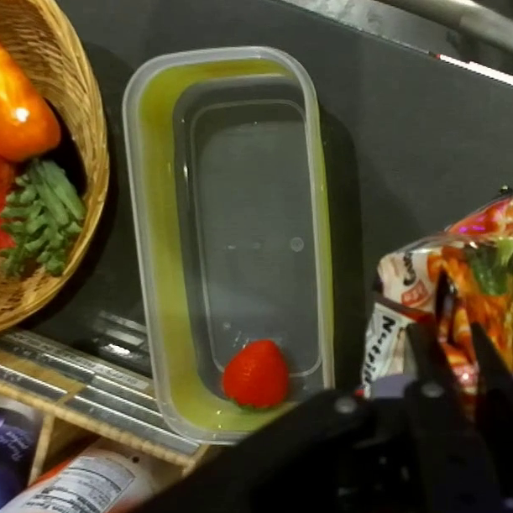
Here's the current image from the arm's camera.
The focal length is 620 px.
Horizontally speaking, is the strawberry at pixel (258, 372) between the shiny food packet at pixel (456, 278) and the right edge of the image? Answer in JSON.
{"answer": "no"}
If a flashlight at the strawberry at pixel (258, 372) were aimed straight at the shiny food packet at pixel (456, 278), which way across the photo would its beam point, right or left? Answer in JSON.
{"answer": "right"}
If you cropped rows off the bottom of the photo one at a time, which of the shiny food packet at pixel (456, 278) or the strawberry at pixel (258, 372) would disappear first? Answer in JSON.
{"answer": "the strawberry"}
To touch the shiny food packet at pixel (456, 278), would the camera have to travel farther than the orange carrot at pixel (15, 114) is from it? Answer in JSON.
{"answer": "no"}
